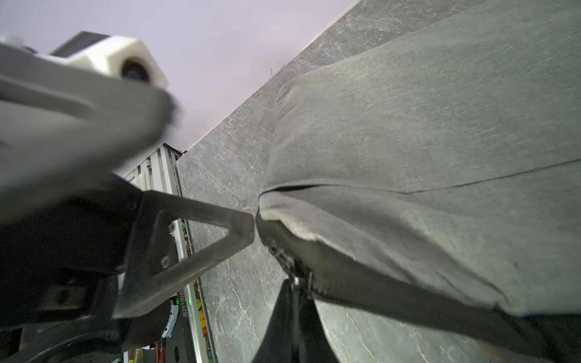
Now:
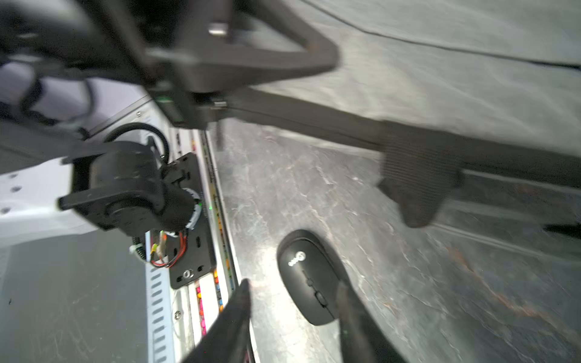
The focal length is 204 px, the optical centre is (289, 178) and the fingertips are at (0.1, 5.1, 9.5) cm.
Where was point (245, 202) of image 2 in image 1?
[225, 295]
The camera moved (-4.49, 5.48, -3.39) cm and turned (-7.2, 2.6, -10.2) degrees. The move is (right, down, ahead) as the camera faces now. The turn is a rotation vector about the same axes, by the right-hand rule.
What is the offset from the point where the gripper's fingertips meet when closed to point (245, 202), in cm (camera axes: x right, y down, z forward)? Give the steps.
Match in image 1: (225, 295)
Lens distortion: small, but non-square pixels can throw off triangulation
Depth ≈ 30.6 cm
Right of the camera ≈ -6.7 cm
Down from the camera ≈ 3.3 cm
Offset = (right, down, depth) - fingertips = (-6.7, 3.3, 30.6) - (0.1, 5.1, 9.5) = (-6.8, -1.8, 21.1) cm
Would the fingertips close on that exact spot? no
